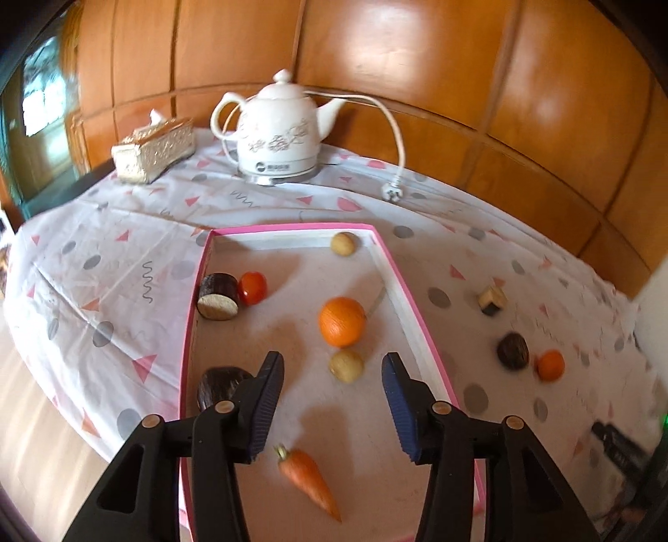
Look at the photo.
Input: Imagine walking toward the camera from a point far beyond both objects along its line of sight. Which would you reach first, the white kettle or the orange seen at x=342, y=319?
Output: The white kettle
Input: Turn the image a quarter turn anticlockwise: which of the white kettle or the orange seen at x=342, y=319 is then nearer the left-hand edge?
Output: The white kettle
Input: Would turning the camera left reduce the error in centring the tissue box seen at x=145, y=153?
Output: Yes
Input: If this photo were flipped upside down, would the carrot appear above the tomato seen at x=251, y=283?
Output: Yes
